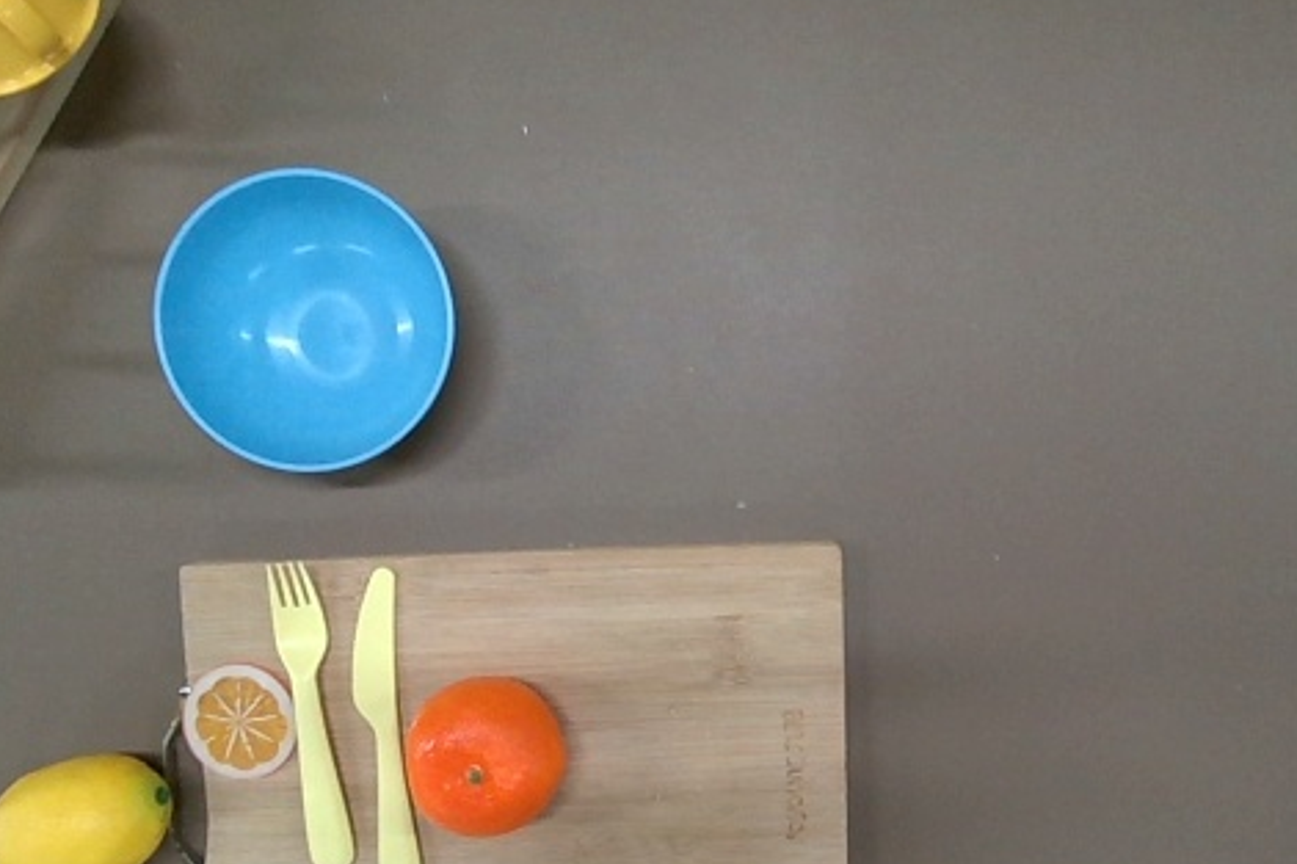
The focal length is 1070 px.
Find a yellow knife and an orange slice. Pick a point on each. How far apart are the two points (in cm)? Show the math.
Yellow knife: pixel (373, 639), depth ≈ 53.3 cm
Orange slice: pixel (238, 719), depth ≈ 53.2 cm
Difference across the image ≈ 7.9 cm
Depth difference = 53.3 - 53.2 = 0.1 cm
Distance = sqrt(difference across the image^2 + depth difference^2) = sqrt(7.9^2 + 0.1^2) = 7.9 cm
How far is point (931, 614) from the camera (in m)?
0.55
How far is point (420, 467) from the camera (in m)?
0.54
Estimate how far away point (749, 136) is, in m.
0.53
